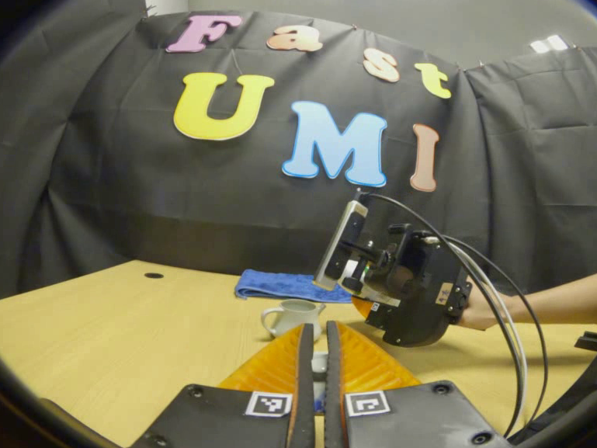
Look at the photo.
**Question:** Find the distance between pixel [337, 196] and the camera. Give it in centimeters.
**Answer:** I'd estimate 85.6 cm.

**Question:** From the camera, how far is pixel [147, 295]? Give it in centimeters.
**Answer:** 48.2 cm or so.

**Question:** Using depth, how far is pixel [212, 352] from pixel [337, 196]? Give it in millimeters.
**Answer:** About 691 mm apart.

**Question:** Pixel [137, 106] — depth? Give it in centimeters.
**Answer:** It's roughly 70.6 cm from the lens.

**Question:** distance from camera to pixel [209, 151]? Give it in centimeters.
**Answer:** 77.7 cm, roughly.

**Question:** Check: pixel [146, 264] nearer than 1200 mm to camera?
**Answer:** Yes

